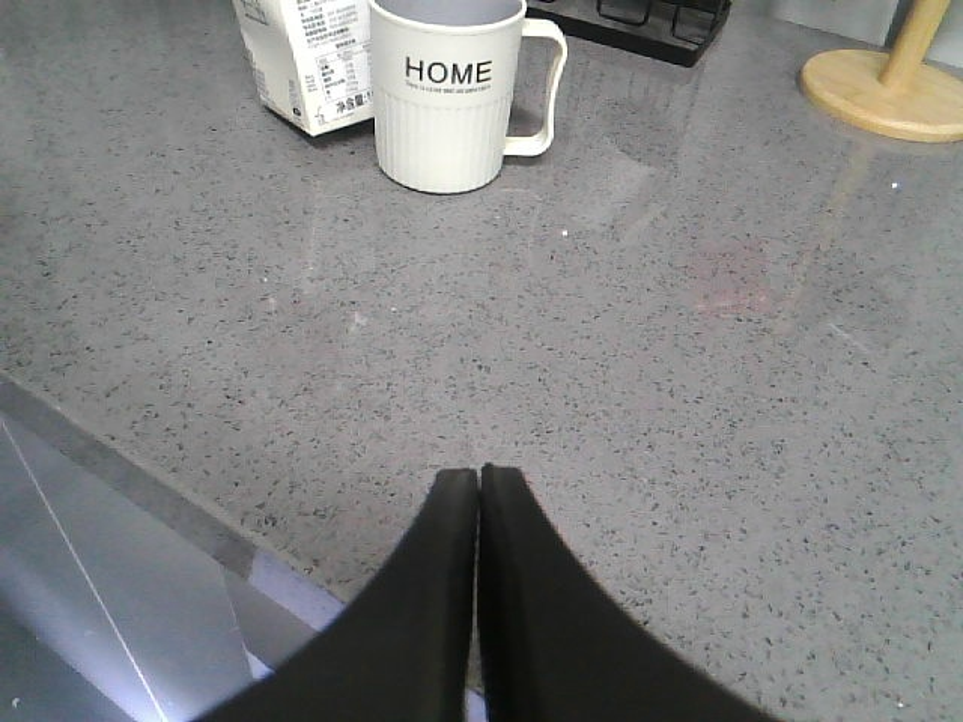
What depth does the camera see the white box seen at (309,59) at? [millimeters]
408
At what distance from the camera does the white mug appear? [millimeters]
380
